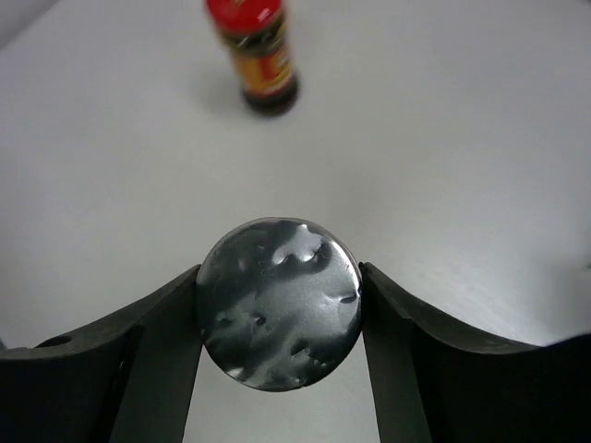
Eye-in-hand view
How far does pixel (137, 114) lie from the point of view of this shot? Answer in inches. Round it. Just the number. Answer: 17
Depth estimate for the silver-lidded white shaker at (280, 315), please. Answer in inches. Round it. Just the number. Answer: 5
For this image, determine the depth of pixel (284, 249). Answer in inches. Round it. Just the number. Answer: 5
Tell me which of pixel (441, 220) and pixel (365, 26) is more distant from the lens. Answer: pixel (365, 26)
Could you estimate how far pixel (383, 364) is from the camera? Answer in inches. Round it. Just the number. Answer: 4
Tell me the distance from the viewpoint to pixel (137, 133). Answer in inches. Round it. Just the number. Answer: 17
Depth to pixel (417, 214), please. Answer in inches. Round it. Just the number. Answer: 14
